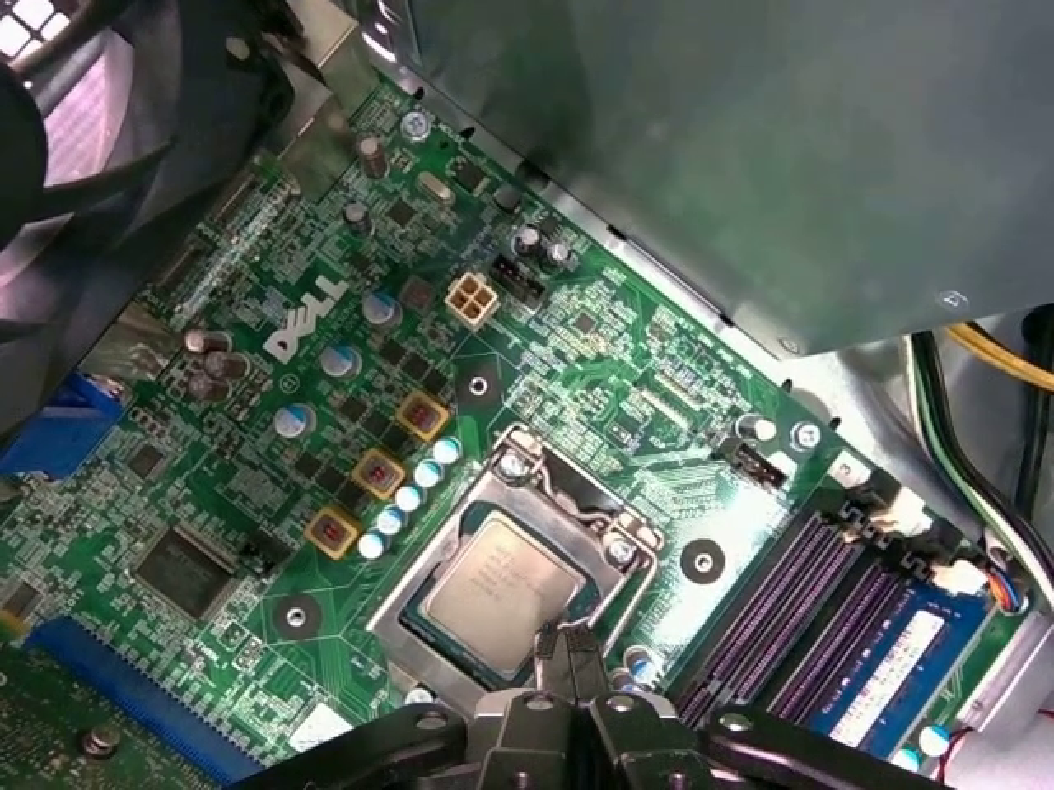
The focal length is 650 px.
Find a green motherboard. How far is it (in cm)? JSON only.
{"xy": [583, 357], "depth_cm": 17.3}
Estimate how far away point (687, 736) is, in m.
0.10
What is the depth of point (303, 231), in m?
0.17
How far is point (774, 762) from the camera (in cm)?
9.2
